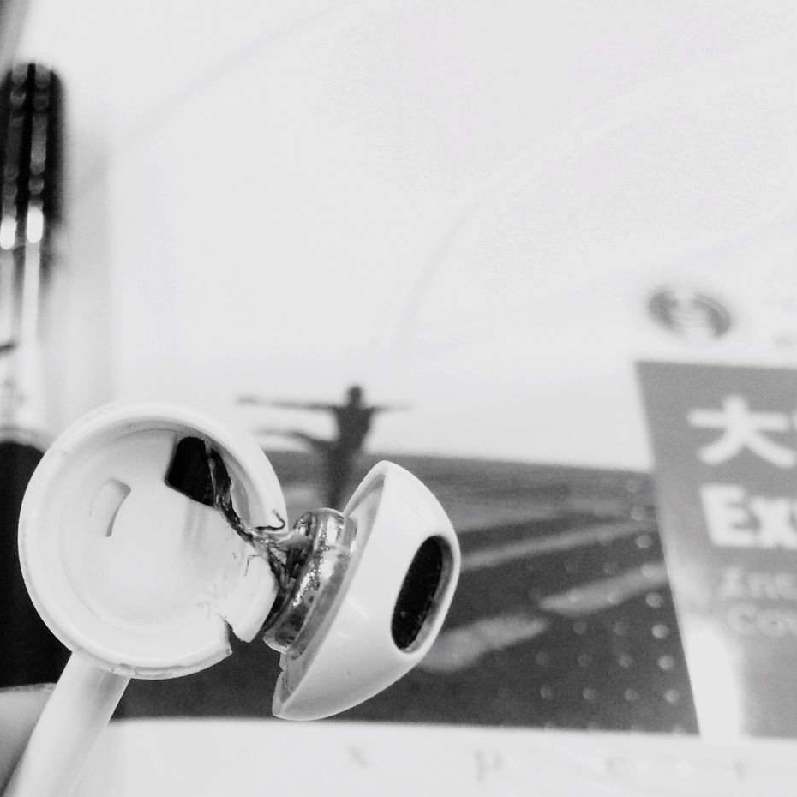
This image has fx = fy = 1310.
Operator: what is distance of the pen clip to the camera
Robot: 160 mm.
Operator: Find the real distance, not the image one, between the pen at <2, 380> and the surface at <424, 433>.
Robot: 45 mm.
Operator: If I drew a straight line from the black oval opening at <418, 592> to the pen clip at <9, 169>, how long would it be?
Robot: 93 mm.
